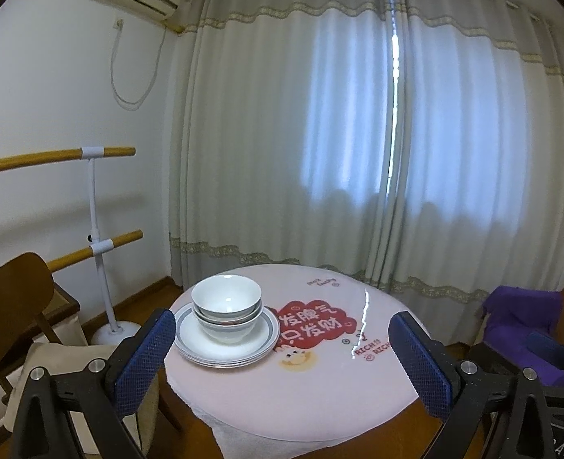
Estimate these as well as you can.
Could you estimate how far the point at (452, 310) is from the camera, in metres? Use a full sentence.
Relative to the camera, the point at (452, 310) sits at a depth of 1.325 m.
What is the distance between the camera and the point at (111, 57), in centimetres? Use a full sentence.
Looking through the camera, the point at (111, 57) is about 117.8 cm away.
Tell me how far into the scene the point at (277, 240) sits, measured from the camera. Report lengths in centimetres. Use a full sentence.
Measured from the camera, the point at (277, 240) is 164.3 cm away.
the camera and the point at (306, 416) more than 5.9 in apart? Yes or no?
yes
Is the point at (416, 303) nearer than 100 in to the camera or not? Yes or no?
yes
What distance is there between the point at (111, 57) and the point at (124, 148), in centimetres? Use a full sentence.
A straight line from the point at (111, 57) to the point at (124, 148) would be 73.2 cm long.
